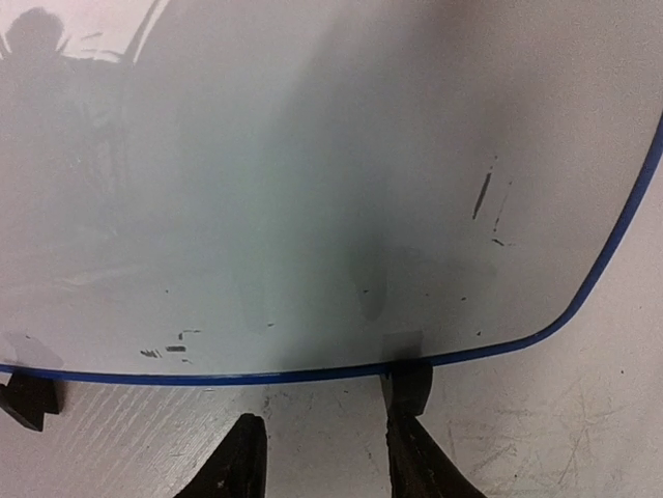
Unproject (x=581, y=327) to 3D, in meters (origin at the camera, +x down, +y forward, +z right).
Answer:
(0.039, 0.142, 0.127)

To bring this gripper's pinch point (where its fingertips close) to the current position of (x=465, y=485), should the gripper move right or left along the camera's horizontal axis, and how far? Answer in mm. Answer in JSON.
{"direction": "right", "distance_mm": 26}

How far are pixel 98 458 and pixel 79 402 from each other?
27mm

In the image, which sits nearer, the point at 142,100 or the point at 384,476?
the point at 142,100

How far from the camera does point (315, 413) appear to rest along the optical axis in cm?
13.0

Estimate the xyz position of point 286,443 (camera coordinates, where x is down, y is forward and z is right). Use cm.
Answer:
(7.7, 12.7, -1.5)

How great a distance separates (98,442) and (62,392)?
2.9 centimetres

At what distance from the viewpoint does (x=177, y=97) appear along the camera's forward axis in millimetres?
67

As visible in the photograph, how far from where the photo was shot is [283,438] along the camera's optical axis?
12.7 cm

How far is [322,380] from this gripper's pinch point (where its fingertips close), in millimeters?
40

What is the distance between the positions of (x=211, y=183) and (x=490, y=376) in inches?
5.22

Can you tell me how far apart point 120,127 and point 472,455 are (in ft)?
0.557

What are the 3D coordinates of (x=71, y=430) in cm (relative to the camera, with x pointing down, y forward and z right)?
(8.3, 12.1, -11.6)

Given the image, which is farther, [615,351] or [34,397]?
[615,351]

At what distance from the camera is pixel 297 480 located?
12.3cm

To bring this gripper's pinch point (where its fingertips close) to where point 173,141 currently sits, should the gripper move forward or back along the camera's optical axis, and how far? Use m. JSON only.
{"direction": "back", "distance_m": 0.022}

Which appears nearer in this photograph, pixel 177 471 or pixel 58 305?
pixel 58 305

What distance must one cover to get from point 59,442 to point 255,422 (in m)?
0.116

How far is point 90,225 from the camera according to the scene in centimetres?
8.2

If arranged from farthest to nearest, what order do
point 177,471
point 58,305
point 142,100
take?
1. point 177,471
2. point 58,305
3. point 142,100

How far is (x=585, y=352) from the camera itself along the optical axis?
0.139m

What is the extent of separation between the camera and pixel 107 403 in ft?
0.414

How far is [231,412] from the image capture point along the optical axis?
0.423 feet

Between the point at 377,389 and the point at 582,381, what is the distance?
0.106 metres

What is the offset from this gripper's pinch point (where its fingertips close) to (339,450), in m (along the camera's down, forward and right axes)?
(0.029, 0.033, 0.004)

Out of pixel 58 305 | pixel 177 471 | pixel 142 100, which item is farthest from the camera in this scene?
pixel 177 471

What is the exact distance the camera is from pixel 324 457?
4.94 inches
